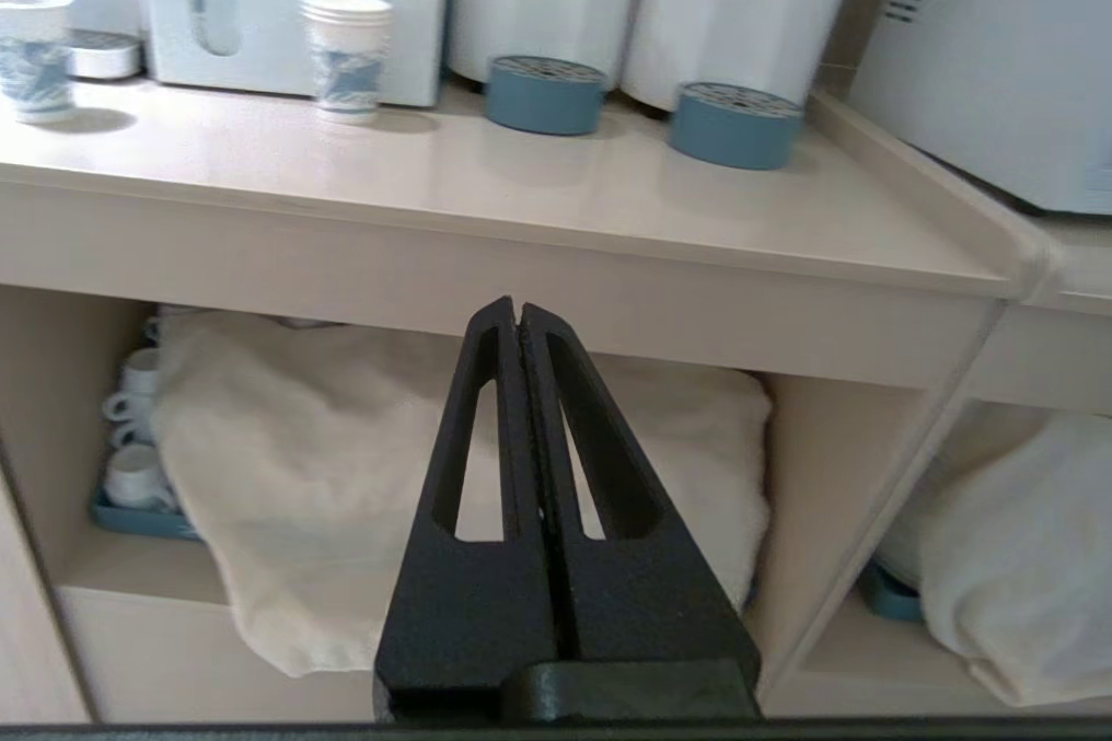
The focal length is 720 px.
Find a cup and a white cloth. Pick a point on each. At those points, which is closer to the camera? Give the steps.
Cup: pixel (346, 20), depth ≈ 60.8 cm
White cloth: pixel (297, 410), depth ≈ 81.5 cm
Comparison: 60.8 < 81.5
Answer: cup
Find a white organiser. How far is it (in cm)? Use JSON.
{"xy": [267, 66], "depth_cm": 69.7}
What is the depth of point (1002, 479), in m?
0.74
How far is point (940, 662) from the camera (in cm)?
82.4
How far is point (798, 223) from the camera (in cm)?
55.9
